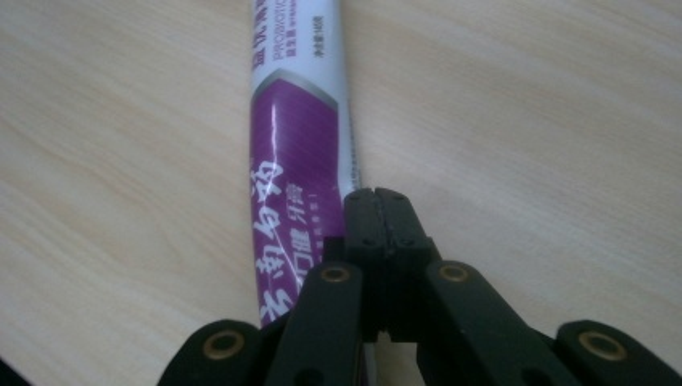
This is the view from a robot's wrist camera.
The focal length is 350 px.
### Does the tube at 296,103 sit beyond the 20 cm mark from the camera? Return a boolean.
false

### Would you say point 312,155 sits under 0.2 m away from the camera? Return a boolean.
true

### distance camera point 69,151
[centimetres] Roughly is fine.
approx. 16 cm

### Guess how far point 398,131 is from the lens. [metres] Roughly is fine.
approx. 0.14 m

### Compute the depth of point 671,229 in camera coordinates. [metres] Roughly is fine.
approx. 0.12 m

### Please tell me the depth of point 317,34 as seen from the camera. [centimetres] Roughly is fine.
approx. 13 cm

